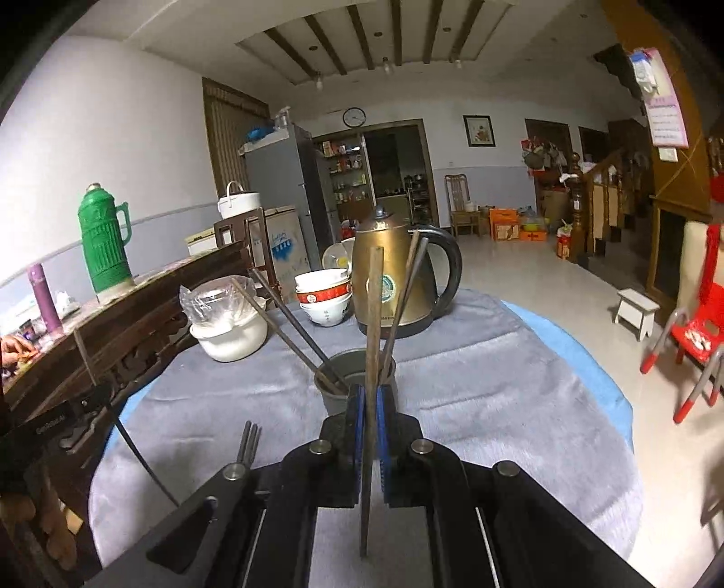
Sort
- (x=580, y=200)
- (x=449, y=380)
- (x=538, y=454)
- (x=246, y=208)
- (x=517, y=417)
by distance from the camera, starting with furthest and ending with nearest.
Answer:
1. (x=580, y=200)
2. (x=246, y=208)
3. (x=449, y=380)
4. (x=517, y=417)
5. (x=538, y=454)

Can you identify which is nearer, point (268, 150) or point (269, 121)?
point (268, 150)

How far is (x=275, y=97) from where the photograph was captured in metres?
2.948

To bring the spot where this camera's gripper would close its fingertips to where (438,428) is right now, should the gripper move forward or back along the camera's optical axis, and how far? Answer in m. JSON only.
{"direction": "forward", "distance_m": 0.171}

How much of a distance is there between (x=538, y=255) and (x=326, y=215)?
265.7cm

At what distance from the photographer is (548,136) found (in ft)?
10.852

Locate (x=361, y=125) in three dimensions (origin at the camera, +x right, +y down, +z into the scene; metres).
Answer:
(-0.082, -3.135, 3.740)

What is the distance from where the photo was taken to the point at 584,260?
7.227 ft

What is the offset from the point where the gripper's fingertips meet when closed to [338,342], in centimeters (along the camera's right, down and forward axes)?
(-5.5, 0.9, 39.8)

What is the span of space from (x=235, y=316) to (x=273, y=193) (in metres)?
2.629

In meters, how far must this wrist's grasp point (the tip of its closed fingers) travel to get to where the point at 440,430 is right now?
0.210

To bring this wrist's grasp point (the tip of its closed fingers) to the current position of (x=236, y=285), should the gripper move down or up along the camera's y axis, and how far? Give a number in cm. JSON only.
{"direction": "up", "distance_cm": 9.7}

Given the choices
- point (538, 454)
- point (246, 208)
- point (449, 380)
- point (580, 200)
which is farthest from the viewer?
point (580, 200)

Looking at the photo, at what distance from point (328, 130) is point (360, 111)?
624 millimetres

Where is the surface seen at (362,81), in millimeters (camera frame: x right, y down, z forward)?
(-63, -3608, 3090)

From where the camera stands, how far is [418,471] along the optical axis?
7.2 cm

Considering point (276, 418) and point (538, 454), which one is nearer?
point (538, 454)

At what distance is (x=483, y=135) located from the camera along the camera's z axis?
3565 mm

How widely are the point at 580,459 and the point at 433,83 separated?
5052mm

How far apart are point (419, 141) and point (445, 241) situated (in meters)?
4.585

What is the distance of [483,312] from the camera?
53.4 centimetres

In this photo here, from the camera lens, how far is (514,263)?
2606mm

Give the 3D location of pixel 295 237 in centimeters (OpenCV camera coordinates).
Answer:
(-65.6, -75.9, 245.6)

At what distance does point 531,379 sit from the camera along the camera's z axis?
1.091 feet

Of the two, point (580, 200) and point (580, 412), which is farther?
point (580, 200)

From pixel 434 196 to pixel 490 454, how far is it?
15.095 feet

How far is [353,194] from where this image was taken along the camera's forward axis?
4.396m
